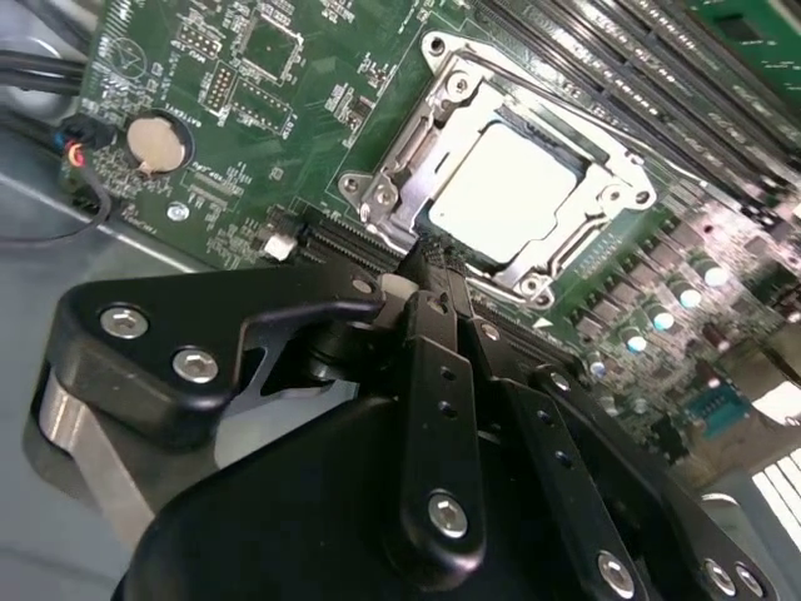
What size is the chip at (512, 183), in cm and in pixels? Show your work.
Actual size ≈ 4.2 cm
Edges: (471, 245), (537, 146)
Size in the image = √((537 - 471)² + (245 - 146)²) = 119 px
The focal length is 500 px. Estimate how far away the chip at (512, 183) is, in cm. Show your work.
Distance from the camera = focal length × actual size / size in the image = 500 × 4.2 / 119 = 17.6 cm
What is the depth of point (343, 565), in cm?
5.8
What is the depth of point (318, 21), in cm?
15.7
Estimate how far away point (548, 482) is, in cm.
7.6
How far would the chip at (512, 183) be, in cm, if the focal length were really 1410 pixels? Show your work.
Distance from the camera = focal length × actual size / size in the image = 1410 × 4.2 / 119 = 49.8 cm
